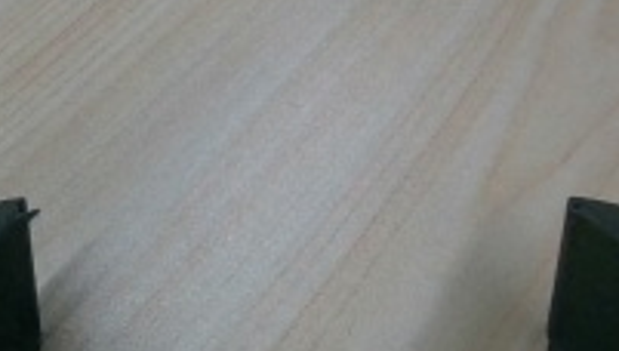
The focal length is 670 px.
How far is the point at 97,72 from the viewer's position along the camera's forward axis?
0.423 feet

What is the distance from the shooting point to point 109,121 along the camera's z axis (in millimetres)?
123

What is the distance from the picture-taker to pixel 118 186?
0.381ft

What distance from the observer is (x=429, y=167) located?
0.410ft

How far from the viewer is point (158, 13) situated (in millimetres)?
138

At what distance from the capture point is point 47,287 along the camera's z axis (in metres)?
0.105

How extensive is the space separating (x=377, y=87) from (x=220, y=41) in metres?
0.033

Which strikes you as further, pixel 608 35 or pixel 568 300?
pixel 608 35

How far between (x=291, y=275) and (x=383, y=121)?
3.7cm

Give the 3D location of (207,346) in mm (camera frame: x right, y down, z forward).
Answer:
(-16, 27, 103)

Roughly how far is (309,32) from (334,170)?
0.110 feet

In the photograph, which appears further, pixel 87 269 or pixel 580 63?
pixel 580 63

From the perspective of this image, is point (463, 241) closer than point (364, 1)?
Yes

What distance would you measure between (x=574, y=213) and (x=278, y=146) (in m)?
0.053

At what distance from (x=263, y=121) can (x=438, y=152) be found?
0.109 ft

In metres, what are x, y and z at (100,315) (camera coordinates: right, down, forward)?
(-0.034, 0.022, 0.104)

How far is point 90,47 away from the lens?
5.20 inches

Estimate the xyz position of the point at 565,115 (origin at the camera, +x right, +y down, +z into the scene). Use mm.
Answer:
(49, -12, 134)

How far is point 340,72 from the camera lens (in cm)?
13.5

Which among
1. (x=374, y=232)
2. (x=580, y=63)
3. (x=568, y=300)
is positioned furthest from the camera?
(x=580, y=63)

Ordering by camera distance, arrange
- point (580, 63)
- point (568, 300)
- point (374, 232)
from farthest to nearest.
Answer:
point (580, 63) → point (374, 232) → point (568, 300)

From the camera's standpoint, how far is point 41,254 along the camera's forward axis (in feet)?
0.356

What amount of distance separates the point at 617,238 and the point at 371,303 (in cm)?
4.1
